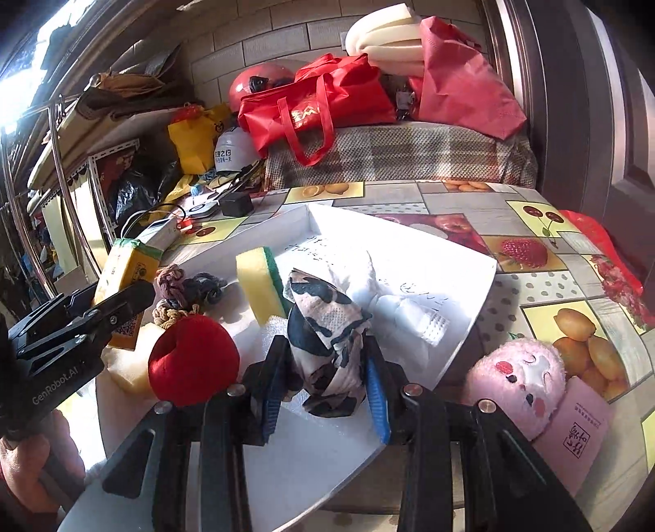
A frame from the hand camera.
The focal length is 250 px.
Operator: If the items were listed from top to bottom as they appear in the image, would the yellow-and-green sponge come before the pink plush toy?
Robot: Yes
Operator: Would moving the yellow-and-green sponge leftward in the camera view bring it horizontally closer to the pink plush toy?
Robot: No
Operator: Splitting the image down the middle, would the right piece hold less or more of the pink plush toy than the left piece?
Robot: More
Operator: If you edit the photo so the pale foam block at (127, 368) and the yellow-and-green sponge trade places, would the yellow-and-green sponge then be on the right or left of the pale foam block at (127, 368)?
Robot: Left
Operator: Which direction, right or left, would a camera pan that heads toward the red round cushion at (193, 360)?
Robot: Left
